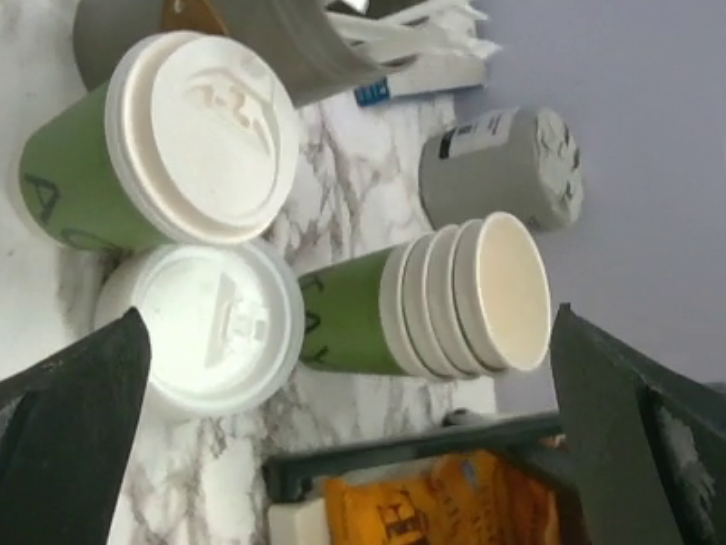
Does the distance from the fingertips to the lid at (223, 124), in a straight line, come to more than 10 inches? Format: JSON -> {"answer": false}
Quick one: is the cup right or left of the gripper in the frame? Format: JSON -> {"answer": "left"}
